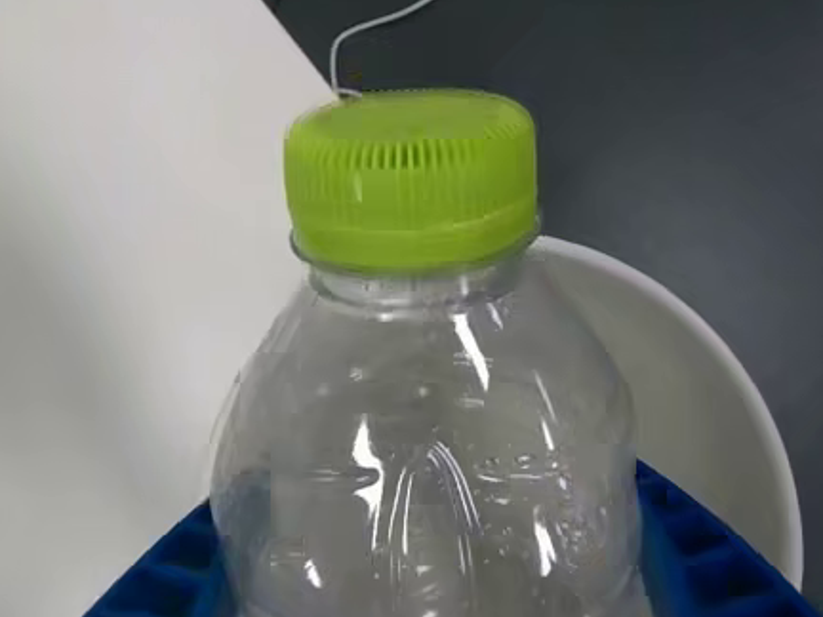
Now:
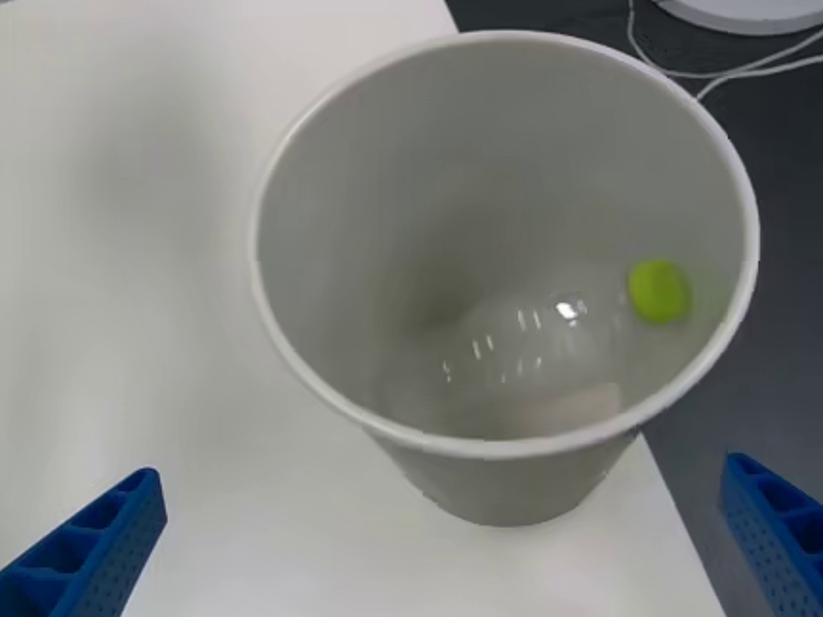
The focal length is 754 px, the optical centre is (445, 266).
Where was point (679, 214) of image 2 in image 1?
[660, 375]
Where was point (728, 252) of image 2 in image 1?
[745, 467]
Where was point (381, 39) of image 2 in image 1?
[204, 73]
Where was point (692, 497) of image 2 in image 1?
hidden
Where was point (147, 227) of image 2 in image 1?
[32, 406]
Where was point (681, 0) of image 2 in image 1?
out of view
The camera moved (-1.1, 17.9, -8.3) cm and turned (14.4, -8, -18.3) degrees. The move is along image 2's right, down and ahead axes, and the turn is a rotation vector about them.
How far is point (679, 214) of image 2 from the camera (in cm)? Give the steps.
Match in image 1: (660, 375)
Lens distortion: small
With the camera's turn undone = (660, 375) rotated by (-14.4, 8, 18.3) degrees = (717, 680)
Disparity in y = 680 - 214 = 466 px
Pixels from centre = 680 - 266 = 414 px
Depth = (focal length * move down - pixels from centre * move ahead) / disparity = (754 * 17.9 - 414 * (-8.3)) / 466 = (13496.6 - (-3436.2)) / 466 = 16932.8 / 466 = 36.3 cm
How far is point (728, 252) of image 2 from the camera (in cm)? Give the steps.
Match in image 1: (745, 467)
Lens distortion: small
With the camera's turn undone = (745, 467) rotated by (-14.4, 8, 18.3) degrees = (792, 835)
Disparity in y = 835 - 252 = 583 px
Pixels from centre = 835 - 266 = 569 px
Depth = (focal length * move down - pixels from centre * move ahead) / disparity = (754 * 17.9 - 569 * (-8.3)) / 583 = (13496.6 - (-4722.7)) / 583 = 18219.3 / 583 = 31.3 cm
